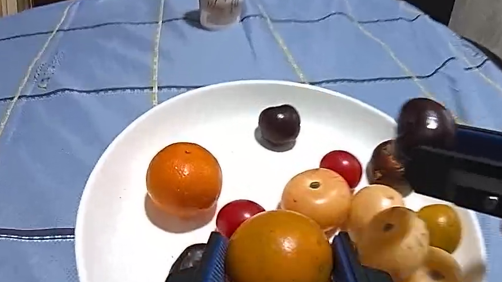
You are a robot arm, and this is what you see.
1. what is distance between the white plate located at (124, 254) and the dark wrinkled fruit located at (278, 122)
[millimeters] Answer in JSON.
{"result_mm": 144}
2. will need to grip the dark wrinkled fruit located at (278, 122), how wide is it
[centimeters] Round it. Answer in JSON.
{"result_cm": 3}
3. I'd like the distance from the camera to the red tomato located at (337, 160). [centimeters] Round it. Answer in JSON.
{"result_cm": 23}
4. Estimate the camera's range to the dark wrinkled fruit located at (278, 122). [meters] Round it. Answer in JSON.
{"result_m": 0.26}
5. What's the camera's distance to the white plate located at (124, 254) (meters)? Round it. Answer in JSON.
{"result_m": 0.18}
